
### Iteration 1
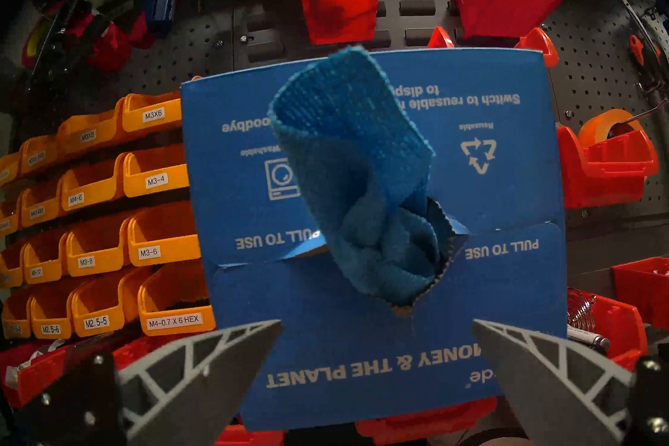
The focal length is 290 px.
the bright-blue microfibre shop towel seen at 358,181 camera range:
91 millimeters

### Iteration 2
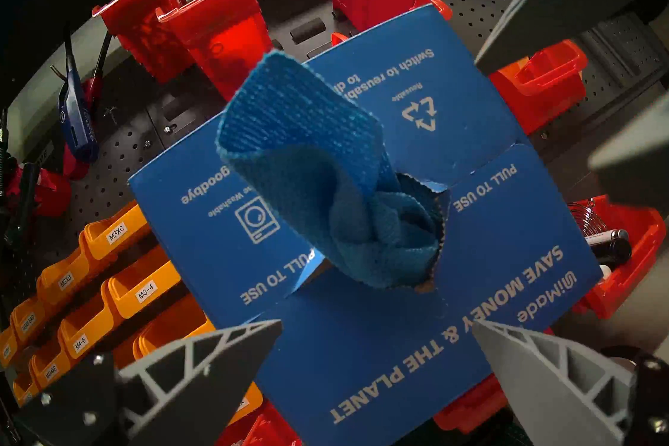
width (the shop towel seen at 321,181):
44 millimeters
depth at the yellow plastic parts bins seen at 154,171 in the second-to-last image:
282 millimeters
